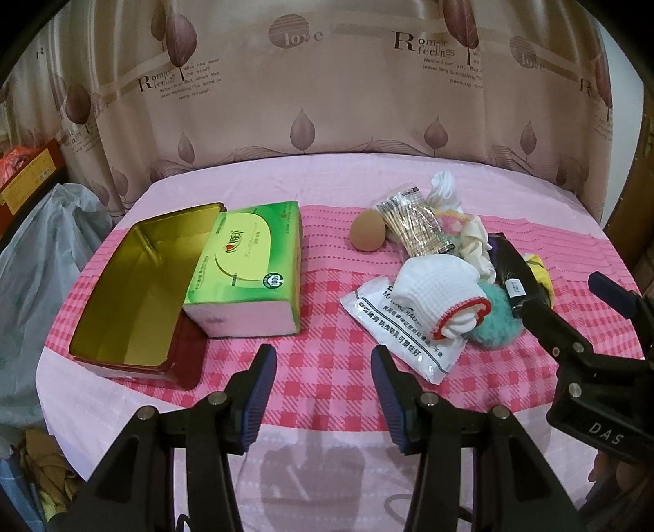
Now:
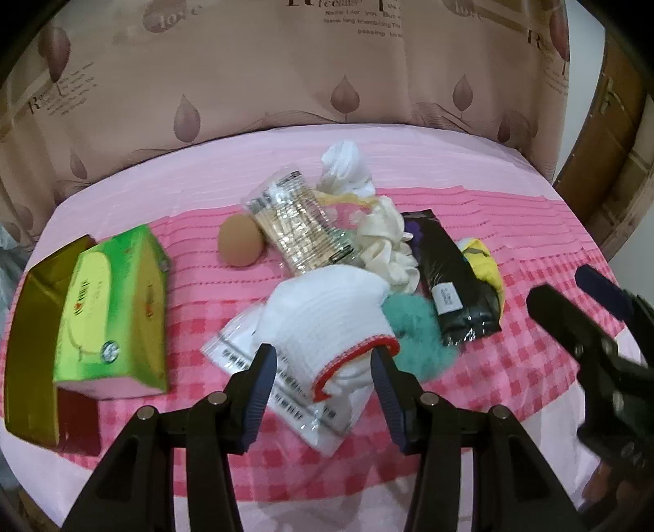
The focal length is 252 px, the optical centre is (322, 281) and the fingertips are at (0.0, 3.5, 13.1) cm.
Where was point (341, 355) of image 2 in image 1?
[458, 304]
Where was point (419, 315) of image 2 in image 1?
[497, 298]
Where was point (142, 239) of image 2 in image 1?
[295, 210]
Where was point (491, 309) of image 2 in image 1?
[545, 301]
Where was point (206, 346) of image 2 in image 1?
[342, 299]
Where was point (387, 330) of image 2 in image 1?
[485, 296]
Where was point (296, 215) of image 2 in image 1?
[416, 218]
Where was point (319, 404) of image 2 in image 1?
[432, 345]
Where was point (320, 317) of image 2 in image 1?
[442, 281]
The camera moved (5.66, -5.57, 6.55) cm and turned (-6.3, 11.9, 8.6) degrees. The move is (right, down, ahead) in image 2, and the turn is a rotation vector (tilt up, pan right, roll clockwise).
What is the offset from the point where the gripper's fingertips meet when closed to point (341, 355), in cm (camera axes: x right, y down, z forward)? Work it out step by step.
In image 1: (458, 304)
Lens distortion: significant, but it mostly cancels in the depth
With the camera's turn undone = (458, 304) rotated by (6.3, -11.9, -8.6) degrees = (396, 260)
Shift in y = 260 - 355 = -95 px
Pixels from centre = 260 - 281 = -21 px
Depth = (focal length * move down - pixels from centre * move ahead) / shift = (252 * (-5.57) - (-21) * 6.55) / (-95) = (-1403.64 - (-137.55)) / (-95) = -1266.09 / (-95) = 13.3 cm
Right of the camera = (x - centre x) * depth / focal length = (341 - 322) * 13.3 / 252 = 1.0 cm
Down from the camera = (y - centre y) * depth / focal length = (355 - 281) * 13.3 / 252 = 3.9 cm
Offset = (right, down, depth) - fingertips = (1.0, 3.9, 13.3) - (0.0, 3.5, 13.1) = (1.0, 0.4, 0.2) cm
Would the fingertips close on that exact spot? yes
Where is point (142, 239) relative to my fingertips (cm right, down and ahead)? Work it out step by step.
In image 1: (295, 210)
Lens distortion: too large to triangulate
Depth by eye: about 16.2 cm
Right of the camera: about -14.4 cm
Down from the camera: about -3.4 cm
Offset = (right, down, depth) - fingertips = (-14.4, -3.4, 16.2) - (0.0, 3.5, 13.1) = (-14.4, -6.9, 3.1) cm
Would the fingertips close on that exact spot? no
